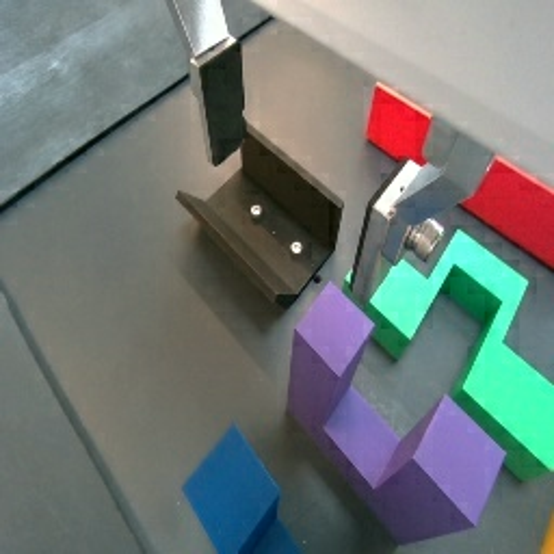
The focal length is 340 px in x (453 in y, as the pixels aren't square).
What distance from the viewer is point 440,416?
156 millimetres

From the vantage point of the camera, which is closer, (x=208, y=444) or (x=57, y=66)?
(x=208, y=444)

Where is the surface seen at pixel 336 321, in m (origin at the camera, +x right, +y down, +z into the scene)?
(0.034, 0.018, 0.177)

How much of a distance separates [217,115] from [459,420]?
0.490 ft

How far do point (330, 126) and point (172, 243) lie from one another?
0.690 feet

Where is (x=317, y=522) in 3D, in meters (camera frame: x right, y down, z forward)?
(0.031, 0.124, 0.226)

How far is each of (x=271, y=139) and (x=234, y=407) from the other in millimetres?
235

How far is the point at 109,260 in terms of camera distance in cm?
31.7

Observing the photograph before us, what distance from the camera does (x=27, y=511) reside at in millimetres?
194

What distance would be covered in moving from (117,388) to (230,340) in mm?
93

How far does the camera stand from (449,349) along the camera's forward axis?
0.28 meters

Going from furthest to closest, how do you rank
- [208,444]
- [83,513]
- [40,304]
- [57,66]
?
1. [57,66]
2. [40,304]
3. [208,444]
4. [83,513]

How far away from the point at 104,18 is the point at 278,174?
0.26 metres

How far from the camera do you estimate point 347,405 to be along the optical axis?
0.22m

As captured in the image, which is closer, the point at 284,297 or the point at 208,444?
the point at 208,444

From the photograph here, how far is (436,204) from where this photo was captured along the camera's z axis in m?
0.10

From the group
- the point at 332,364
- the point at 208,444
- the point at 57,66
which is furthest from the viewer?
the point at 57,66

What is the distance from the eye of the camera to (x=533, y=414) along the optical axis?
22.6 centimetres

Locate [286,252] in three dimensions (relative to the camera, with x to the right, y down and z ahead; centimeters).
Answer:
(1.5, -1.7, 31.3)

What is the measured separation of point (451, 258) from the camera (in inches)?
11.01

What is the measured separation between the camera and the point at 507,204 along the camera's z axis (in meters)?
0.31

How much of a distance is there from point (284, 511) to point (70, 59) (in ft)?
1.33
